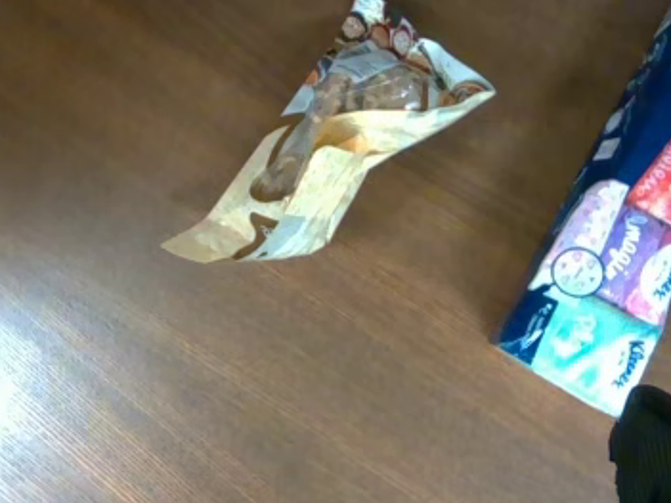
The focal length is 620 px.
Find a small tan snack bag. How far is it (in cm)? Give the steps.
Pixel: (389, 88)
Edges: (257, 259), (428, 40)
Size in pixels = √((428 − 257)² + (259 − 40)²) = 278 px
Physical size ≈ 16.8 cm
Distance from the camera = focal length × physical size ÷ size in pixels = 620 × 16.8 ÷ 278 = 37.5 cm
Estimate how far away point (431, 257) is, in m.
0.409
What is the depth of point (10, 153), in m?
0.465
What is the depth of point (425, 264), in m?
0.409
